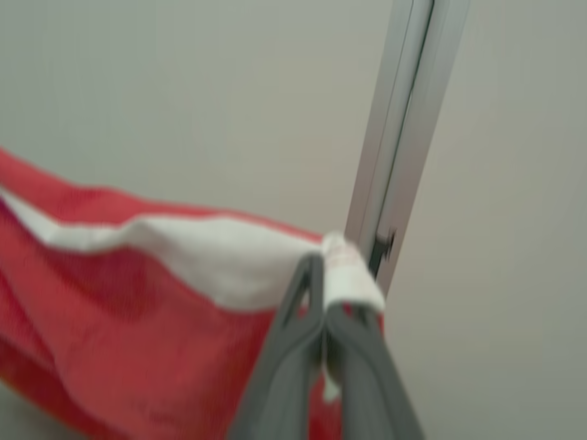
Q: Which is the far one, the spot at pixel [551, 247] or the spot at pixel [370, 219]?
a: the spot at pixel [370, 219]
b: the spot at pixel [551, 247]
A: a
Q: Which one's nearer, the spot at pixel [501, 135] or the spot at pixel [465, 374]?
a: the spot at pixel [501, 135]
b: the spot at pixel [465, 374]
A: a
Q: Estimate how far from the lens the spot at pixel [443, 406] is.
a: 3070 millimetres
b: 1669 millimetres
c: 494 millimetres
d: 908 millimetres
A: c
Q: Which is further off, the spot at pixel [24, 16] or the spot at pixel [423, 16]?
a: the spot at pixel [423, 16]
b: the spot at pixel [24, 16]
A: b
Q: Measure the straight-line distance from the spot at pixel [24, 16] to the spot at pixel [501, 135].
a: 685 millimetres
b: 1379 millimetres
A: a
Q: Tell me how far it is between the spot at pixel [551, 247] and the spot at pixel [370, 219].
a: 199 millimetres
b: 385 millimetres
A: a
